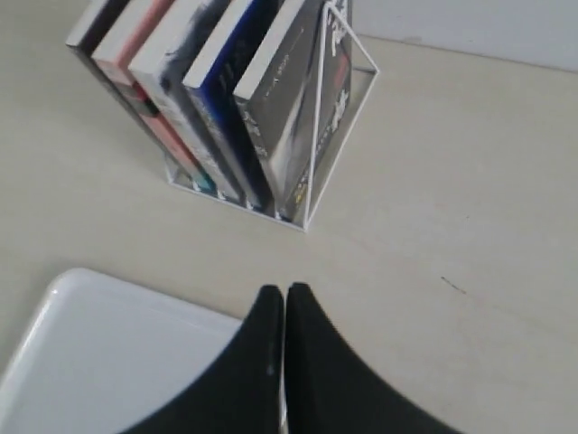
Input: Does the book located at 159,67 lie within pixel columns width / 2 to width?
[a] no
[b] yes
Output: [a]
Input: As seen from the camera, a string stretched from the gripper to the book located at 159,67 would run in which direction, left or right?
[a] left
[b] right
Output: [a]
